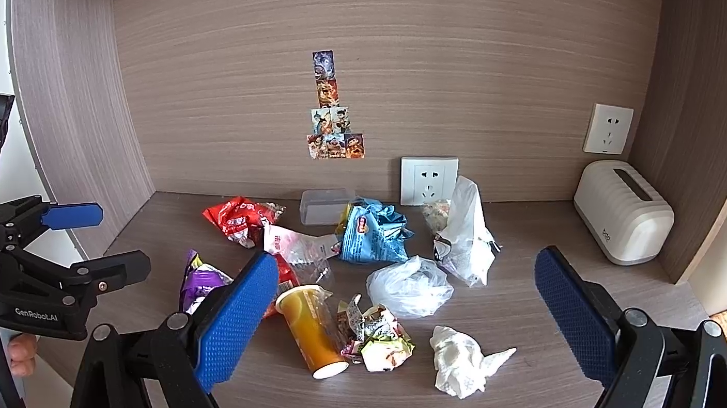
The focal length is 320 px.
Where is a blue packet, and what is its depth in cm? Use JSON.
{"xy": [374, 235], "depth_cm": 36.1}
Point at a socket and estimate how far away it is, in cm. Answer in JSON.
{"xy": [428, 181], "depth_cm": 48.1}
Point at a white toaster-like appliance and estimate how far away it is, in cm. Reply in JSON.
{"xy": [622, 212], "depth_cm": 36.0}
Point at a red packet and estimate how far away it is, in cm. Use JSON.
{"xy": [237, 219], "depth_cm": 37.8}
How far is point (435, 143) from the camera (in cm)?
45.9
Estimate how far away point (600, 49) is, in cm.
37.9
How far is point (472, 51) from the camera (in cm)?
39.1
